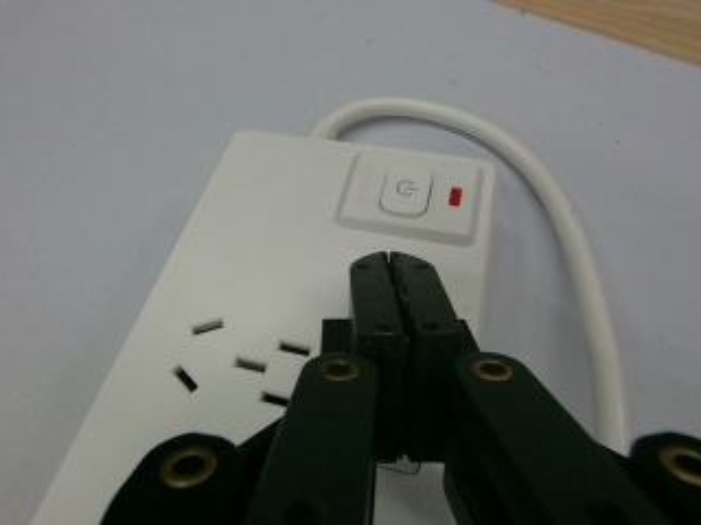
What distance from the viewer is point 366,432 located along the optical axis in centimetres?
5.9

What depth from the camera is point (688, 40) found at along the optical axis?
23.5cm

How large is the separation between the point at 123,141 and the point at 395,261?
14.5cm

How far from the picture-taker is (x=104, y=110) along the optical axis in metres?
0.21

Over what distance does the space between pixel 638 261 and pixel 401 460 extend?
108 mm

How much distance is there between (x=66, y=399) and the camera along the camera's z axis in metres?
0.14

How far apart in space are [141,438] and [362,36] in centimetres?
19.2

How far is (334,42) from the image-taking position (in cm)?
21.9

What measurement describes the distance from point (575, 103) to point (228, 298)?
15.4cm

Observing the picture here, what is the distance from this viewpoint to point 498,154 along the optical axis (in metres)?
0.17

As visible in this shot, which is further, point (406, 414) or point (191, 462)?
point (406, 414)

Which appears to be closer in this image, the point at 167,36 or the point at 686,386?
the point at 686,386

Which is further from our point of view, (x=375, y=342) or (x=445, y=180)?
(x=445, y=180)

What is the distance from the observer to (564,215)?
0.15m

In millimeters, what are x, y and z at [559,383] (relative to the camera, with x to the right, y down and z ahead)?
(57, 33, 129)

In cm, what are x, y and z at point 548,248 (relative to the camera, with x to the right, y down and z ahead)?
(6.4, -0.5, 15.3)

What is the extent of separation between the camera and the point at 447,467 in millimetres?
76

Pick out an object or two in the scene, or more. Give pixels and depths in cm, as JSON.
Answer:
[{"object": "power button", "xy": [406, 195], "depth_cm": 13.3}]
